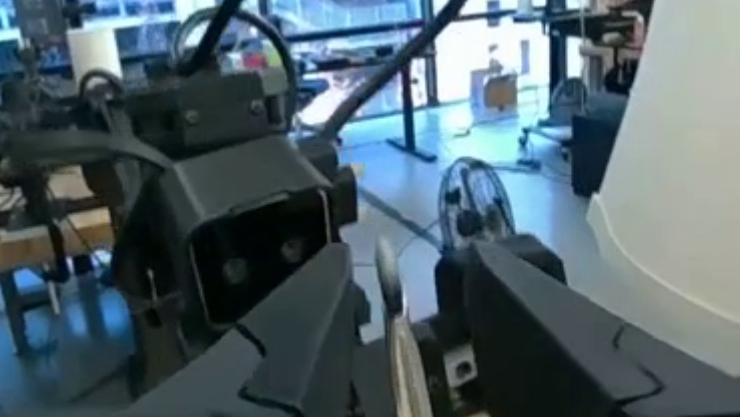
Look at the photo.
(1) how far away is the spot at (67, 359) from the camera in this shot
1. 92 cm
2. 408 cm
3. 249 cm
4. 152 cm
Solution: 3
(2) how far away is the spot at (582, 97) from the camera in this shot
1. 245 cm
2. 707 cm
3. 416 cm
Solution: 3
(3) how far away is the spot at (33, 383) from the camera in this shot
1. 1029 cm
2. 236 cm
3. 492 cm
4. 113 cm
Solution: 2
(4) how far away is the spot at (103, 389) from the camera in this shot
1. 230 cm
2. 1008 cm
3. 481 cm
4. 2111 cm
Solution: 1
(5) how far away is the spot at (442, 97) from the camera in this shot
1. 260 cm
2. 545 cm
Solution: 2
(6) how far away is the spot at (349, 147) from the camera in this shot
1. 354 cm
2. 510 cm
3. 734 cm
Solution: 2
